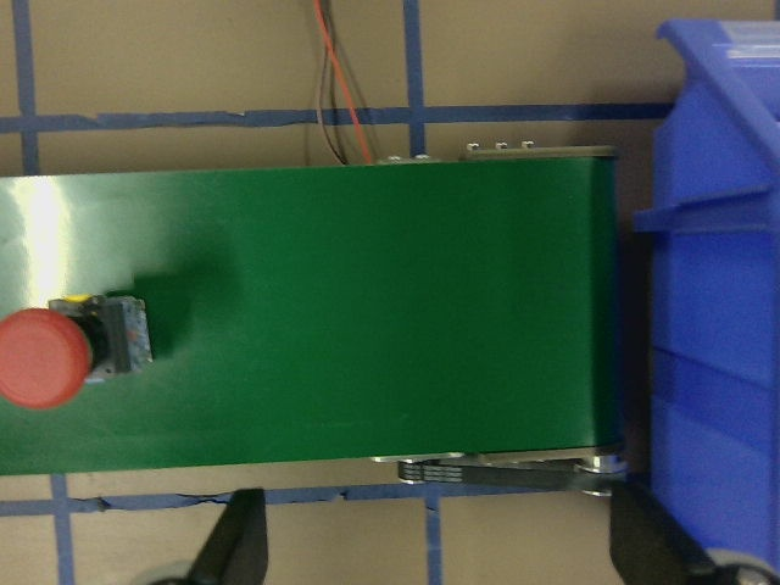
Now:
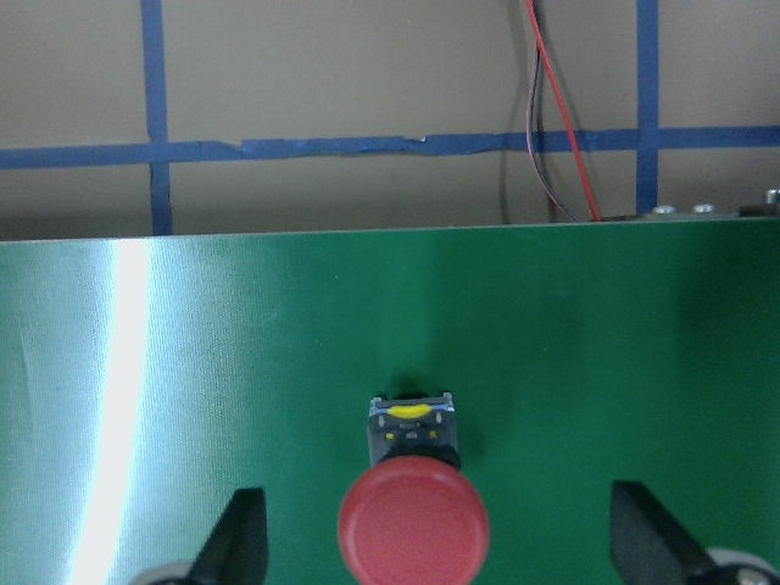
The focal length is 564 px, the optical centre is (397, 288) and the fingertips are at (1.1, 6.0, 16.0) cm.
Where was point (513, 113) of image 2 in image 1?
[312, 95]
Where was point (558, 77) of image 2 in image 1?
[345, 67]
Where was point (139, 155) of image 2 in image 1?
[12, 125]
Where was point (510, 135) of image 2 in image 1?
[310, 111]
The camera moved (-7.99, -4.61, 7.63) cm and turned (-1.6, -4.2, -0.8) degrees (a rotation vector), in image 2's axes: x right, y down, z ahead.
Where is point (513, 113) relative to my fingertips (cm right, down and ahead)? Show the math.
In image 1: (312, 95)
Lens distortion: small
Corrected for the turn = (312, 95) rotated by (1.6, 4.2, 0.8) degrees = (356, 78)
Parallax in x = 356 - 513 = -157 px
Pixels from centre = 356 - 397 = -41 px
Depth = (focal length × move right - pixels from centre × move ahead) / parallax = (564 × (-7.99) - (-41) × 7.63) / (-157) = (-4506.36 - (-312.83)) / (-157) = -4193.53 / (-157) = 26.7 cm
Right of the camera = (x - centre x) × depth / focal length = (513 - 397) × 26.7 / 564 = 5.5 cm
Down from the camera = (y - centre y) × depth / focal length = (113 - 288) × 26.7 / 564 = -8.3 cm
Offset = (right, down, depth) - fingertips = (5.5, -8.3, 26.7) - (1.1, 6.0, 16.0) = (4.4, -14.3, 10.7) cm
If I closed now, would that point be between the fingertips? no
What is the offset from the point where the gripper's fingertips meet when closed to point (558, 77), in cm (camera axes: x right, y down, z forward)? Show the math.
In image 1: (345, 67)
Lens distortion: small
Corrected for the turn = (345, 67) rotated by (1.6, 4.2, 0.8) degrees = (389, 49)
Parallax in x = 389 - 558 = -169 px
Pixels from centre = 389 - 397 = -8 px
Depth = (focal length × move right - pixels from centre × move ahead) / parallax = (564 × (-7.99) - (-8) × 7.63) / (-169) = (-4506.36 - (-61.04)) / (-169) = -4445.32 / (-169) = 26.3 cm
Right of the camera = (x - centre x) × depth / focal length = (558 - 397) × 26.3 / 564 = 7.5 cm
Down from the camera = (y - centre y) × depth / focal length = (77 - 288) × 26.3 / 564 = -9.8 cm
Offset = (right, down, depth) - fingertips = (7.5, -9.8, 26.3) - (1.1, 6.0, 16.0) = (6.4, -15.8, 10.3) cm
If I closed now, would that point be between the fingertips? no
